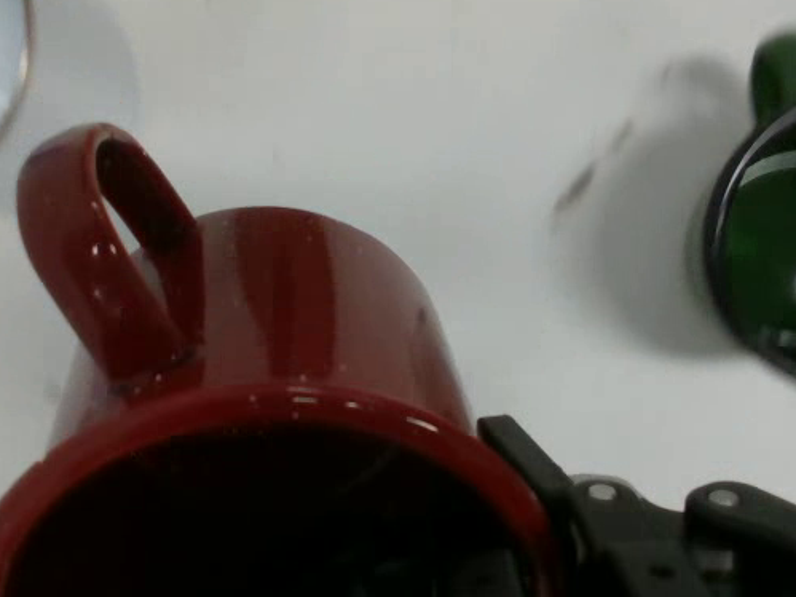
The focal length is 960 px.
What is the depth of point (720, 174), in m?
0.329
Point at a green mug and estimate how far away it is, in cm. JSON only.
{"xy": [777, 265], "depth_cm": 34.6}
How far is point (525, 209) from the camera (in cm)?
36.3
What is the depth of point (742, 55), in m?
0.348
